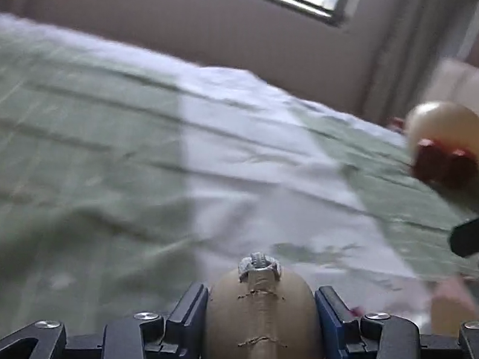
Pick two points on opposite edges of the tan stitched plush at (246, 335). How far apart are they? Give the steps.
Physical span ≈ 3.1 cm
Edge pixels: (204, 335), (320, 337)
Span in pixels = √((320 − 204)² + (337 − 335)²) = 116 px
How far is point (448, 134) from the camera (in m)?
1.03
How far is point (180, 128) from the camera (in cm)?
76.0
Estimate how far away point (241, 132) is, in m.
0.86
